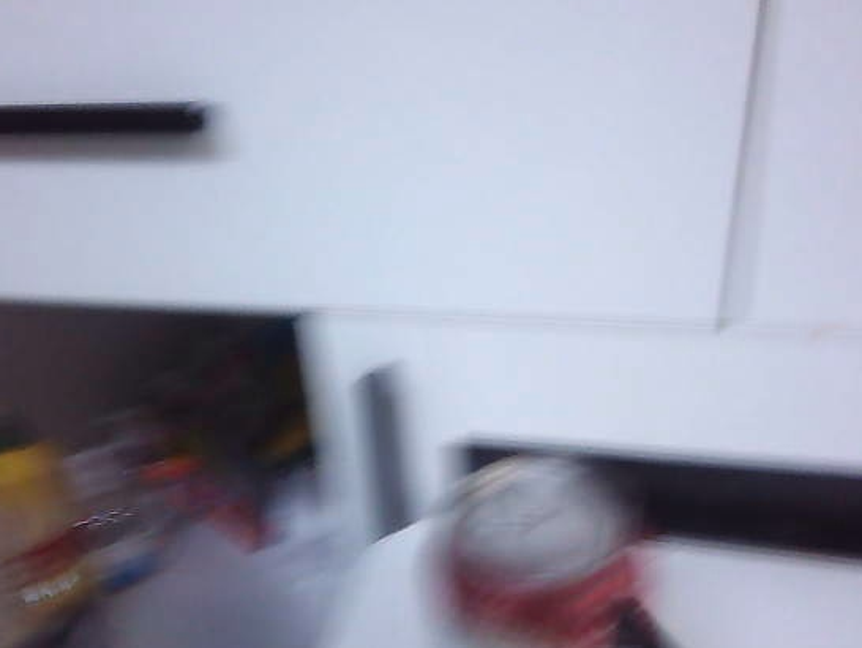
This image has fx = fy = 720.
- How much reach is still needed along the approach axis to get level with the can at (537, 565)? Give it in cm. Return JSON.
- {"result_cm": 7.3}
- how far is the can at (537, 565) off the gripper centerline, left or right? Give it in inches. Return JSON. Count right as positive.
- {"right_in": 1.5}
